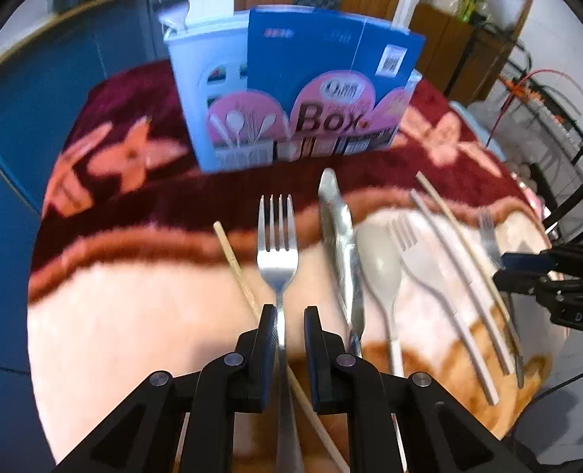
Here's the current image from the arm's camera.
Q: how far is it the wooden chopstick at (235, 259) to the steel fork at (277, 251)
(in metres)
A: About 0.026 m apart.
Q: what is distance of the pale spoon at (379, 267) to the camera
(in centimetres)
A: Roughly 14.2 cm from the viewpoint.
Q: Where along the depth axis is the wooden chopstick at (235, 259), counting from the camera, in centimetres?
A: The camera is 14.2 cm from the wooden chopstick at (235, 259).
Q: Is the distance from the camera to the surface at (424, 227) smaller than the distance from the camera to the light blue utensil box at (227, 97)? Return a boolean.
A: false
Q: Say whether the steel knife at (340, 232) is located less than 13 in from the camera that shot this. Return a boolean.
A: true
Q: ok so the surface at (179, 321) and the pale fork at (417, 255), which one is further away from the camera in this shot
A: The pale fork at (417, 255) is more distant.
